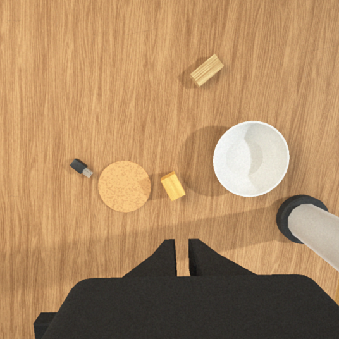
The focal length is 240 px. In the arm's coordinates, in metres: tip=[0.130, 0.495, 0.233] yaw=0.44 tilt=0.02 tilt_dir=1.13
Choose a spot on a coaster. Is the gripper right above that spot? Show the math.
Coaster: pixel (124, 186)
Going straight down, the gripper lands at: (169, 170)
Gap right in the image ≈ -0.082 m
Gap up in the image ≈ -0.026 m
Image right, in the arm's axes = (cos(yaw), sin(yaw)) = (cos(0.44), sin(0.44)) = (0.905, 0.426)
Image up, in the arm's axes = (-sin(yaw), cos(yaw)) = (-0.426, 0.905)
Move = gap right × image right + gap up × image up = -0.082 × (0.905, 0.426) + (-0.026) × (-0.426, 0.905) = (-0.063, -0.058) m
New position = tip + move = (0.130, 0.495) + (-0.063, -0.058) = (0.067, 0.437) m
Length of the move = √((-0.063)² + (-0.058)²) = 0.086 m
Lined up (within 0.02 m)? 0.086 ≥ 0.02, so no
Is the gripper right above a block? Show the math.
Block: pixel (172, 186)
Going straight down, the gripper lands at: (169, 170)
Gap right in the image ≈ 0.005 m
Gap up in the image ≈ -0.021 m
Image right, in the arm's axes = (cos(yaw), sin(yaw)) = (cos(0.44), sin(0.44)) = (0.905, 0.426)
Image up, in the arm's axes = (-sin(yaw), cos(yaw)) = (-0.426, 0.905)
Move = gap right × image right + gap up × image up = 0.005 × (0.905, 0.426) + (-0.021) × (-0.426, 0.905) = (0.013, -0.017) m
New position = tip + move = (0.130, 0.495) + (0.013, -0.017) = (0.143, 0.478) m
Length of the move = √(0.013² + (-0.017)²) = 0.021 m
Lined up (within 0.02 m)? 0.021 ≥ 0.02, so no
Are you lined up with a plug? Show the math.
Plug: pixel (81, 168)
Going straight down, the gripper lands at: (169, 170)
Gap right in the image ≈ -0.156 m
Gap up in the image ≈ 0.012 m
Image right, in the arm's axes = (cos(yaw), sin(yaw)) = (cos(0.44), sin(0.44)) = (0.905, 0.426)
Image up, in the arm's axes = (-sin(yaw), cos(yaw)) = (-0.426, 0.905)
Move = gap right × image right + gap up × image up = -0.156 × (0.905, 0.426) + 0.012 × (-0.426, 0.905) = (-0.146, -0.056) m
New position = tip + move = (0.130, 0.495) + (-0.146, -0.056) = (-0.016, 0.439) m
Length of the move = √((-0.146)² + (-0.056)²) = 0.156 m
Lined up (within 0.02 m)? 0.156 ≥ 0.02, so no
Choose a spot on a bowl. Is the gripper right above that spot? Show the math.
Bowl: pixel (251, 159)
Going straight down, the gripper lands at: (169, 170)
Gap right in the image ≈ 0.149 m
Gap up in the image ≈ 0.018 m
Image right, in the arm's axes = (cos(yaw), sin(yaw)) = (cos(0.44), sin(0.44)) = (0.905, 0.426)
Image up, in the arm's axes = (-sin(yaw), cos(yaw)) = (-0.426, 0.905)
Move = gap right × image right + gap up × image up = 0.149 × (0.905, 0.426) + 0.018 × (-0.426, 0.905) = (0.127, 0.080) m
New position = tip + move = (0.130, 0.495) + (0.127, 0.080) = (0.257, 0.575) m
Length of the move = √(0.127² + 0.080²) = 0.150 m
Lined up (within 0.02 m)? 0.150 ≥ 0.02, so no
